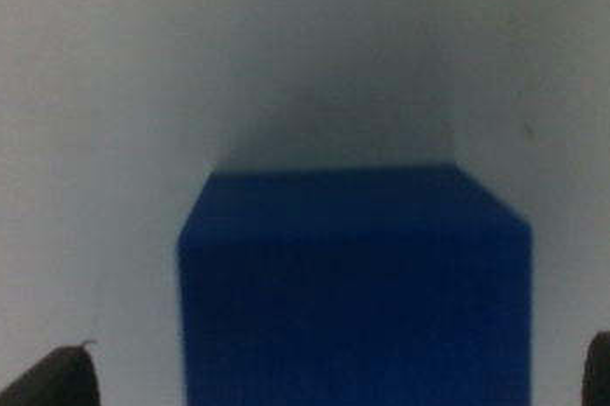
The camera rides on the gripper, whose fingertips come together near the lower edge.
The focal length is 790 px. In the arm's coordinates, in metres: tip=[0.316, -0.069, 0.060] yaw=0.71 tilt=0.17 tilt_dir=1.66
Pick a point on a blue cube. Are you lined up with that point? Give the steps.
Blue cube: at (355, 338)
Where the gripper would land: (340, 402)
Gap right in the picture ≈ 0.002 m
Gap up in the picture ≈ 0.011 m
Picture right, in the arm's axes = (cos(yaw), sin(yaw)) = (cos(0.71), sin(0.71)) = (0.758, 0.652)
Picture up, in the arm's axes = (-sin(yaw), cos(yaw)) = (-0.652, 0.758)
Move = gap right × picture right + gap up × picture up = 0.002 × (0.758, 0.652) + 0.011 × (-0.652, 0.758) = (-0.006, 0.010) m
New position = tip + move = (0.316, -0.069) + (-0.006, 0.010) = (0.310, -0.059) m
Distance to move = √((-0.006)² + 0.010²) = 0.012 m
Lined up (within 0.02 m)? 0.012 < 0.02, so yes
